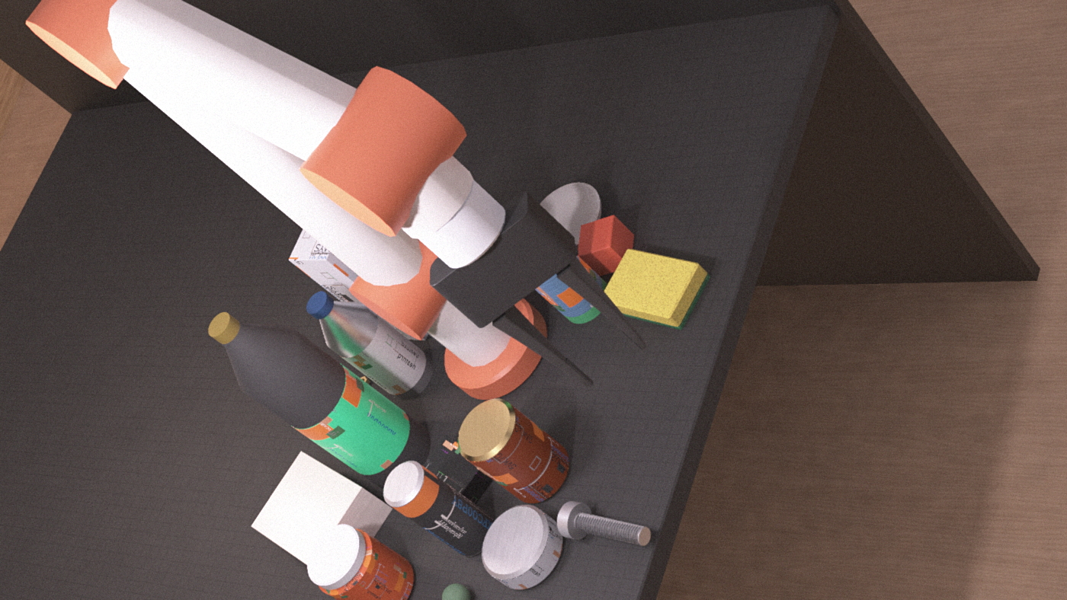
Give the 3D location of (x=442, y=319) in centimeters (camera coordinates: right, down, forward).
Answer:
(-10.0, 2.1, 186.9)

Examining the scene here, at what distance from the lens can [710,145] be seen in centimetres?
195.9

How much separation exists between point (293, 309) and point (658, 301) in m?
0.627

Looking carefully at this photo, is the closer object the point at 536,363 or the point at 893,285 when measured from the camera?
the point at 536,363

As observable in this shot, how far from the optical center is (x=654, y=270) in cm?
186.4

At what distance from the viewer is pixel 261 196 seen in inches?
96.77

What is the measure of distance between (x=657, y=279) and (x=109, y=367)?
96.8 cm

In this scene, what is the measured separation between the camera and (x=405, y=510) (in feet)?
5.768

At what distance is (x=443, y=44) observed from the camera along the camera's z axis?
233.2cm

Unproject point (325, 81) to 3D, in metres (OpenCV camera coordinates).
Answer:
(-0.174, -0.182, 1.413)

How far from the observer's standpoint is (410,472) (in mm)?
1763

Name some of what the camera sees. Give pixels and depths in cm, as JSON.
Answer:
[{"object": "bottle", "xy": [372, 346], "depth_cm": 196.2}]

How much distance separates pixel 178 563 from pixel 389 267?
57.5 centimetres

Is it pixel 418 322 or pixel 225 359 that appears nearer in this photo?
pixel 418 322

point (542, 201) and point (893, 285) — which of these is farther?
point (893, 285)

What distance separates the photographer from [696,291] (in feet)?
6.024

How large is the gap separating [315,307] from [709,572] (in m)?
0.805

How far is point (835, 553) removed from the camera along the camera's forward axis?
2.326 m
